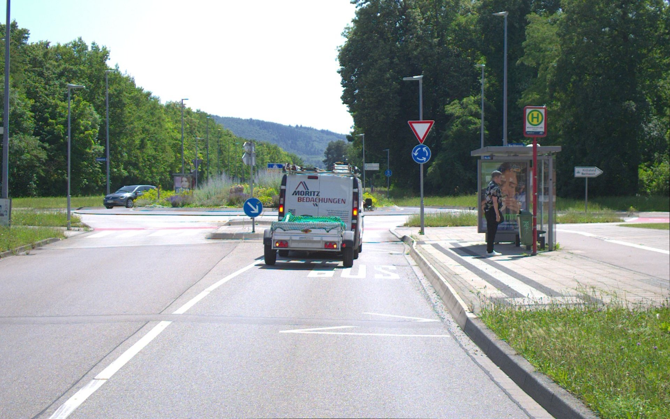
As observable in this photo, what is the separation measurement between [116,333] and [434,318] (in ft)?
14.2

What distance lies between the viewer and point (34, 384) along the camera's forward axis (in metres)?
9.38

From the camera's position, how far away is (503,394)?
30.3 ft

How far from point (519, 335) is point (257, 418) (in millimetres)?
4097

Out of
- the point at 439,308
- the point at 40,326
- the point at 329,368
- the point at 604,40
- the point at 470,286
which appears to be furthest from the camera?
the point at 604,40

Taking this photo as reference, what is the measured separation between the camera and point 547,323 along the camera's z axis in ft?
40.6

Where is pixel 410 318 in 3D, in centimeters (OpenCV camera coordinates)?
(99, 142, 1515)

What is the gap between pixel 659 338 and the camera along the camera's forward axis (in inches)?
441

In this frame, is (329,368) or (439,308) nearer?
(329,368)

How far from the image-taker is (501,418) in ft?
26.9

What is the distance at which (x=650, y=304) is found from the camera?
48.4 feet

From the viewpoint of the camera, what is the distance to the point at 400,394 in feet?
30.2

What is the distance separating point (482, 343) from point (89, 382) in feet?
15.0

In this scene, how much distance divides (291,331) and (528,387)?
4.30 m

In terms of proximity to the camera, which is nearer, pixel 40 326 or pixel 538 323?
pixel 538 323

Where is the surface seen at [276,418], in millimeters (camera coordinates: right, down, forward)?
(-374, 1422, 8020)

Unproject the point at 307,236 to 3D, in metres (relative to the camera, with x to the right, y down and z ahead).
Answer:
(-0.48, 0.60, 23.10)

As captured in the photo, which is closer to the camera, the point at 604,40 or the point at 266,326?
the point at 266,326

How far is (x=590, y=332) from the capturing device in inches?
455

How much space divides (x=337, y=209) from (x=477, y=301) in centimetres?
1112

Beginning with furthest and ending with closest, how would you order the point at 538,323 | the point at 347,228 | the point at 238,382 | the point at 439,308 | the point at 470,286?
the point at 347,228
the point at 470,286
the point at 439,308
the point at 538,323
the point at 238,382

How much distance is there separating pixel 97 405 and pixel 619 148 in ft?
241

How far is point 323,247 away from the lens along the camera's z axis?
917 inches
